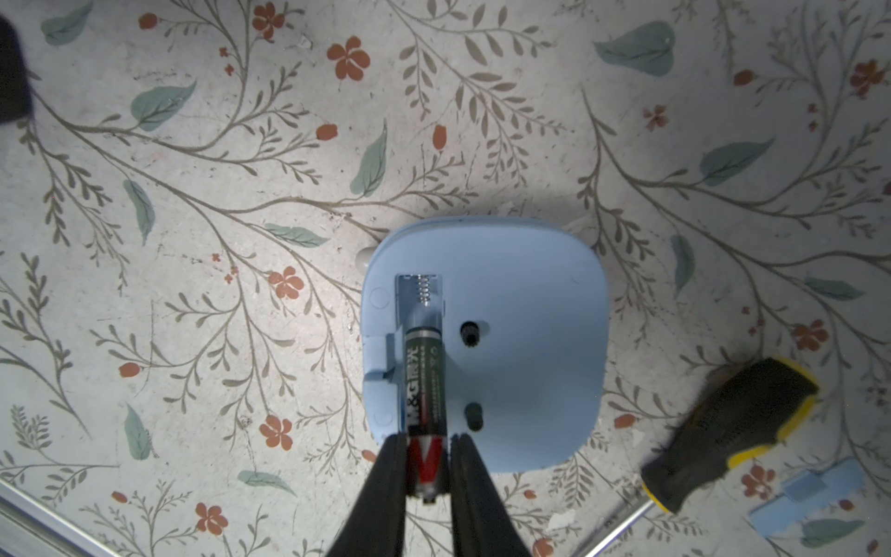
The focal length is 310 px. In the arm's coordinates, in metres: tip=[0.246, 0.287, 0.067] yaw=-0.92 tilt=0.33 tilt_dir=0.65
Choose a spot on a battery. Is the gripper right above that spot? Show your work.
Battery: at (423, 386)
Where the gripper would land: (434, 450)
Gap right in the picture ≈ -0.003 m
Gap up in the picture ≈ 0.015 m
Picture right, in the arm's axes = (cos(yaw), sin(yaw)) = (cos(-0.92), sin(-0.92)) = (0.606, -0.796)
Picture up, in the arm's axes = (-sin(yaw), cos(yaw)) = (0.796, 0.606)
Move = gap right × picture right + gap up × picture up = -0.003 × (0.606, -0.796) + 0.015 × (0.796, 0.606) = (0.010, 0.011) m
Goal = tip + move = (0.246, 0.287) + (0.010, 0.011) = (0.256, 0.298) m
Length of the move = √(0.010² + 0.011²) = 0.015 m
Lined up (within 0.02 m)? 0.015 < 0.02, so yes
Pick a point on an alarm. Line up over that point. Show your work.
Alarm: at (530, 337)
Where the gripper would land: (434, 450)
Gap right in the picture ≈ 0.034 m
Gap up in the picture ≈ 0.027 m
Picture right, in the arm's axes = (cos(yaw), sin(yaw)) = (cos(-0.92), sin(-0.92)) = (0.606, -0.796)
Picture up, in the arm's axes = (-sin(yaw), cos(yaw)) = (0.796, 0.606)
Move = gap right × picture right + gap up × picture up = 0.034 × (0.606, -0.796) + 0.027 × (0.796, 0.606) = (0.042, -0.011) m
Goal = tip + move = (0.246, 0.287) + (0.042, -0.011) = (0.288, 0.276) m
Length of the move = √(0.042² + (-0.011)²) = 0.043 m
Already lined up (within 0.02 m)? 0.043 ≥ 0.02, so no
